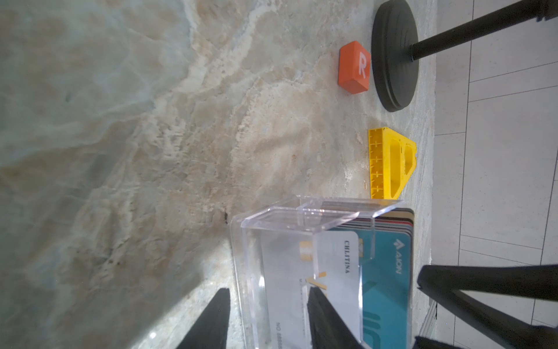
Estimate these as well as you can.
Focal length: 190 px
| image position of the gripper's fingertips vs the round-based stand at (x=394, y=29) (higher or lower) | lower |
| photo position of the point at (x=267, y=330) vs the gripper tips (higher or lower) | lower |
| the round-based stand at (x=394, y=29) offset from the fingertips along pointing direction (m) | 0.22 |
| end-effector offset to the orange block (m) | 0.08 to the right / 0.09 up / 0.13 forward |
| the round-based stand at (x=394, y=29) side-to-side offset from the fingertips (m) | 0.15 to the right |
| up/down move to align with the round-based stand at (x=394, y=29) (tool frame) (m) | 0.14 up |
